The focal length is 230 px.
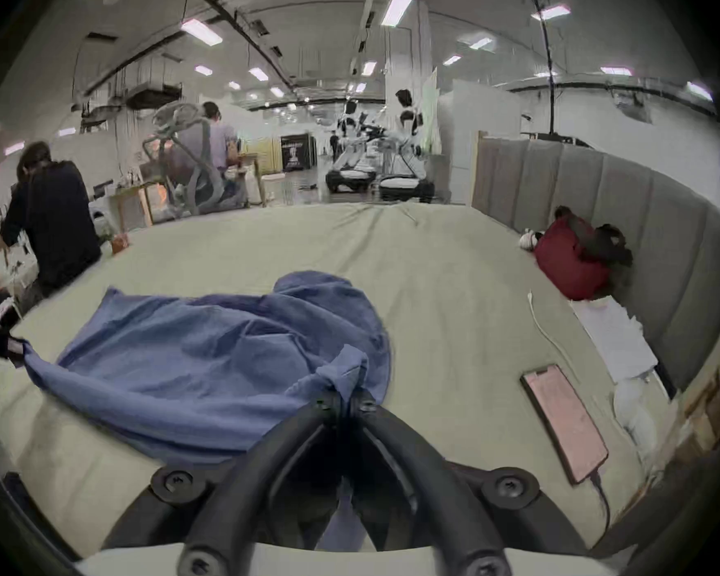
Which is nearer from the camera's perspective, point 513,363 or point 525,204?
point 513,363

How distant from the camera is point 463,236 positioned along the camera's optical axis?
608 mm

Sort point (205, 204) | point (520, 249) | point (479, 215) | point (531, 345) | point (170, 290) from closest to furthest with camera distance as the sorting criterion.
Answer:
point (531, 345), point (170, 290), point (520, 249), point (479, 215), point (205, 204)

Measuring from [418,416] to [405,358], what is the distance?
0.248 ft

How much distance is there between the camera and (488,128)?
6.986ft

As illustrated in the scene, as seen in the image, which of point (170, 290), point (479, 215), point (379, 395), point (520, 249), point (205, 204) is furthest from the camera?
point (205, 204)

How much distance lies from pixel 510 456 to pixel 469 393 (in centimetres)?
8.6

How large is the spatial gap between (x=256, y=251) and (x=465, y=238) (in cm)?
54.6

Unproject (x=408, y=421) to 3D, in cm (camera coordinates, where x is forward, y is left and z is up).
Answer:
(20.1, -4.9, -13.0)

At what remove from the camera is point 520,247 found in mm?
573

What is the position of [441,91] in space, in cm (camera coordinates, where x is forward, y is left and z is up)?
(196.7, -98.2, 227.0)

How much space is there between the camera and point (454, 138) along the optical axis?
227.4cm

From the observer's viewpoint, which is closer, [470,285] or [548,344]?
[548,344]

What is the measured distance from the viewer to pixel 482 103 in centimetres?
196.6

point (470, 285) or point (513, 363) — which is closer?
point (513, 363)

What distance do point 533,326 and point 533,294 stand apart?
108 mm

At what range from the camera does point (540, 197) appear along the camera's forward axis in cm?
55.1

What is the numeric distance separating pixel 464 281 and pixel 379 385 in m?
0.281

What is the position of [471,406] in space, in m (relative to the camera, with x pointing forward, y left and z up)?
(0.210, -0.120, -0.126)

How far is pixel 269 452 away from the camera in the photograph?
59 millimetres

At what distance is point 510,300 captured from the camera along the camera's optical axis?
1.199 feet

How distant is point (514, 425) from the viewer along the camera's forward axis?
0.609 feet

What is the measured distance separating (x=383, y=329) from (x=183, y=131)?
1349 millimetres
